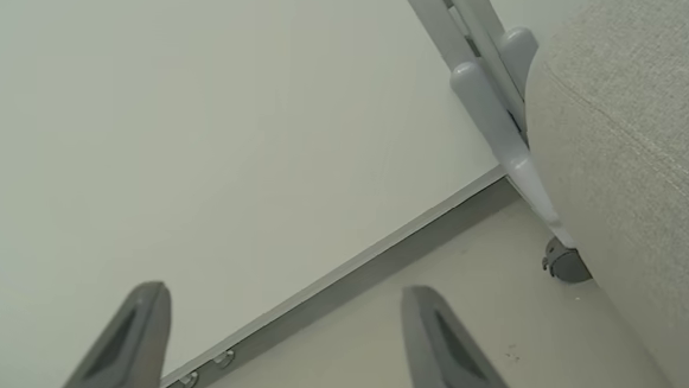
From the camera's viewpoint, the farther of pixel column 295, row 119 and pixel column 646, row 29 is pixel column 295, row 119.
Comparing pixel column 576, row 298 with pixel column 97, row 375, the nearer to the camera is pixel column 97, row 375.
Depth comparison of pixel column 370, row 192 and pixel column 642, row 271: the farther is pixel column 370, row 192.
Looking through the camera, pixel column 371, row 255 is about 90 cm away.
